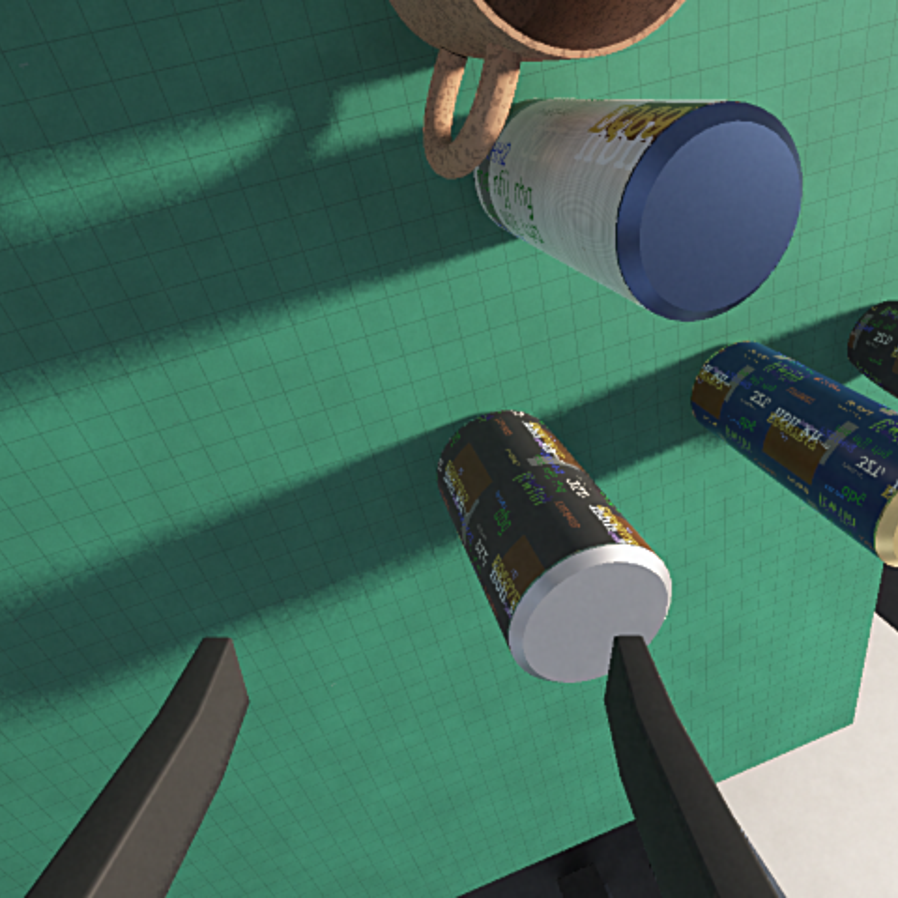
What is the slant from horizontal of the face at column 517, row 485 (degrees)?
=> Around 90°.
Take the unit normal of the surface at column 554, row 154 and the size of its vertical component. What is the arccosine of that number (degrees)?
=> Around 90°.
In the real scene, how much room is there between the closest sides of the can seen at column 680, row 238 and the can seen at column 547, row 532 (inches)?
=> Around 3.3 inches.
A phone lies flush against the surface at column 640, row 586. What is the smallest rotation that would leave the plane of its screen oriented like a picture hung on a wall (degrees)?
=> Around 90°.
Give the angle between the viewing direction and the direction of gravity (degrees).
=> Around 32°.
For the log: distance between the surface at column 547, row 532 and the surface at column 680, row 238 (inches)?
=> Around 4.5 inches.
